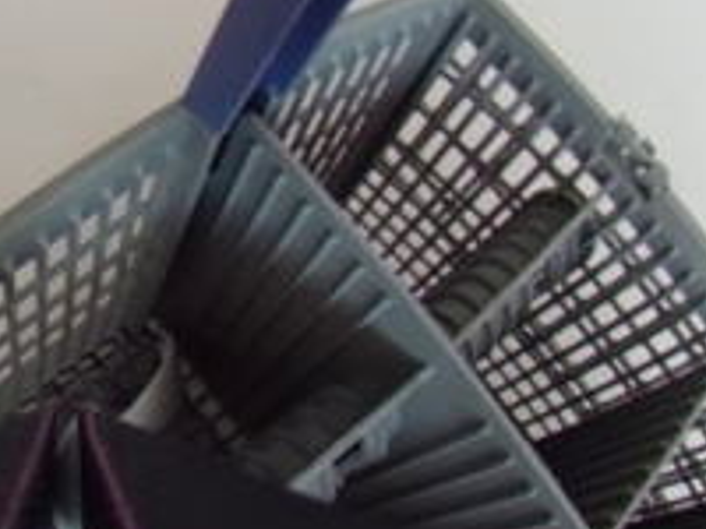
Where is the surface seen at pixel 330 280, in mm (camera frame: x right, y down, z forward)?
(-4, 3, 150)

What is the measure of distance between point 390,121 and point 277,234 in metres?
0.065

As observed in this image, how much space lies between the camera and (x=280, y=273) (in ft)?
0.515

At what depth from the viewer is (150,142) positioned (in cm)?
13.4

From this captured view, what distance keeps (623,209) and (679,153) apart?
0.222 metres

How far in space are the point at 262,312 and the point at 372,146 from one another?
0.062 metres

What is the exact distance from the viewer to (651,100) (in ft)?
1.262

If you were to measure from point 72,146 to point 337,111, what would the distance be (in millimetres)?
118

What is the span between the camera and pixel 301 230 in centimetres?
14.7

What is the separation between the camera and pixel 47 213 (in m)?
0.125

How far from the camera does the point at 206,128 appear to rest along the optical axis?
13.8 centimetres

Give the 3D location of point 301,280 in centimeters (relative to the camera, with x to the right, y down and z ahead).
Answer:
(-1.0, 0.3, 15.4)

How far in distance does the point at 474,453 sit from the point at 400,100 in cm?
8.9

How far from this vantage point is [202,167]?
148 millimetres

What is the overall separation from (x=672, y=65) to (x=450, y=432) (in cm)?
32.6

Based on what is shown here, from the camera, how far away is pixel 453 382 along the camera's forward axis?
0.153 metres

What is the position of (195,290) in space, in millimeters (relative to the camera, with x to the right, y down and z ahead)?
(-35, 6, 177)

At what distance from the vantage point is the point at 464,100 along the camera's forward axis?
20.0 centimetres
